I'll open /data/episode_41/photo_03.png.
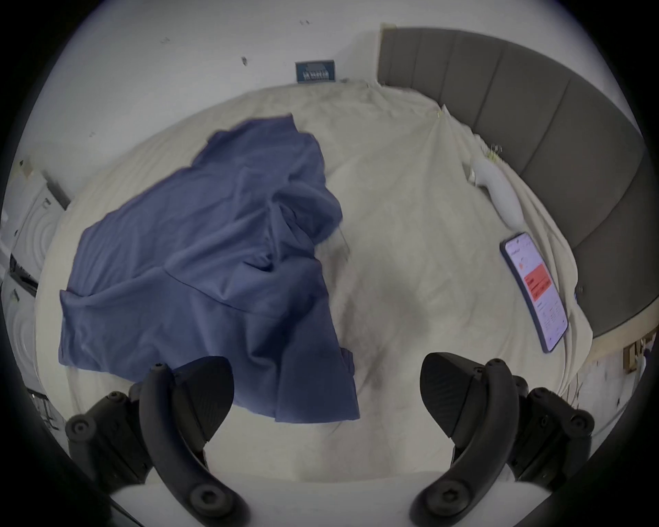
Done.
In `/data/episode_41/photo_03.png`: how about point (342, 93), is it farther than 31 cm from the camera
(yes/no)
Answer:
Yes.
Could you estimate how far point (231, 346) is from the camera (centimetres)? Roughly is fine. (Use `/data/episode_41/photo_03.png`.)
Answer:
Approx. 17 cm.
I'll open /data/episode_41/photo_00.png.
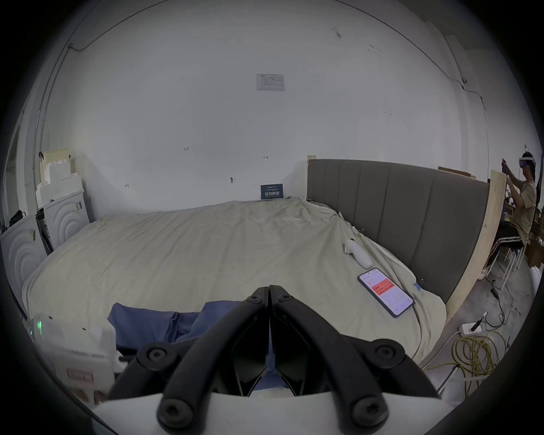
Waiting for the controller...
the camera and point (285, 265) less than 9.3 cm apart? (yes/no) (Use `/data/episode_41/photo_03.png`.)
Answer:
No.
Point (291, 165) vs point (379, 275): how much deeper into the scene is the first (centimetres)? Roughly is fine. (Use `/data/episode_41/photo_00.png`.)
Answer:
Approx. 86 cm.
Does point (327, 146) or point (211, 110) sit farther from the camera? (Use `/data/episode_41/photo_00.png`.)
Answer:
Point (327, 146).
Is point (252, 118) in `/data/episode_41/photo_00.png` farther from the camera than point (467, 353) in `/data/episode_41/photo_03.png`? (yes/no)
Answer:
Yes.
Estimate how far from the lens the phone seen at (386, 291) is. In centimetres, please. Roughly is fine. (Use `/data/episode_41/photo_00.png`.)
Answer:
Approx. 31 cm.
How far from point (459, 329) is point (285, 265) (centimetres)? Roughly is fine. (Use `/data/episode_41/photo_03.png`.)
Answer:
Approx. 18 cm.
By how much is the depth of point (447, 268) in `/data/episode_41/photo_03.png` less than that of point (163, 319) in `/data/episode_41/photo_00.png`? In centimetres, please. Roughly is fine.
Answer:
8 cm.
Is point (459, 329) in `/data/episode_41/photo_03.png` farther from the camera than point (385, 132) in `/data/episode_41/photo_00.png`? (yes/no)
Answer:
No.
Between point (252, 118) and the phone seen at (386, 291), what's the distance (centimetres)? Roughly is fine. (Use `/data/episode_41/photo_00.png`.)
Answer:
Approx. 127 cm.
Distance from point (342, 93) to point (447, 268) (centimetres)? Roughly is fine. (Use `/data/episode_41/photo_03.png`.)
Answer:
Approx. 58 cm.
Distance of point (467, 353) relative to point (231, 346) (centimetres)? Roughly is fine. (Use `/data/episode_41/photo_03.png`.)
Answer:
Approx. 23 cm.
